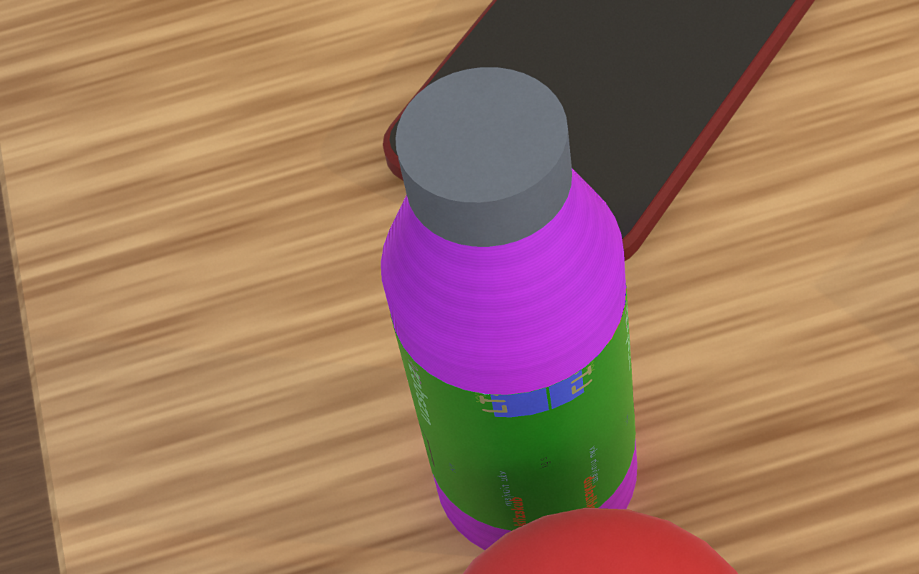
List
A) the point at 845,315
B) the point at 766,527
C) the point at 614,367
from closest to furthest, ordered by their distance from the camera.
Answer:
the point at 614,367, the point at 766,527, the point at 845,315

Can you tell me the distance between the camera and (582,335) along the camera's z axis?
0.331m

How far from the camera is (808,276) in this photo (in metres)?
0.432

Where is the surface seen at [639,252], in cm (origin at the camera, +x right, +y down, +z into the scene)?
(4.4, -0.8, 44.2)

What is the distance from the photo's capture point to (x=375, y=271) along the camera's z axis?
0.448 meters

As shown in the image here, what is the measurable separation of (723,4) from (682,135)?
45 mm

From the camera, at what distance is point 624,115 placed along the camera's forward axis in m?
0.456

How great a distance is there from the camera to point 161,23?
1.653 ft

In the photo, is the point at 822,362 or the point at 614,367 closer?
the point at 614,367

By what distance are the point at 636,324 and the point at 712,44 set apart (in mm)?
84

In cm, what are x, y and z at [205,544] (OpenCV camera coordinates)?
(-5.8, 5.9, 41.0)

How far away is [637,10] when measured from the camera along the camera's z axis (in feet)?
1.560

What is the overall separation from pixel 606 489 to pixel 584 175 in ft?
0.311

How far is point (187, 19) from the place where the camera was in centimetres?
50.3

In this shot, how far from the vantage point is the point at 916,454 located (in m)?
0.403

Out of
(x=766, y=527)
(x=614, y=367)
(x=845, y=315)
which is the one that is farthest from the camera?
(x=845, y=315)

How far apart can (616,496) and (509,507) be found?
28 mm

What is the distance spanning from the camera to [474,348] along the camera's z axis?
327mm

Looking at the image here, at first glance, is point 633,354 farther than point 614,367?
Yes

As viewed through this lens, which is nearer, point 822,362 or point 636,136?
point 822,362

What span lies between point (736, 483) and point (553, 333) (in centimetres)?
9.6

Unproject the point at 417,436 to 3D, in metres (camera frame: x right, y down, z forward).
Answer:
(-0.010, 0.035, 0.420)

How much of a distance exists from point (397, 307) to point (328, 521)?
0.092 metres
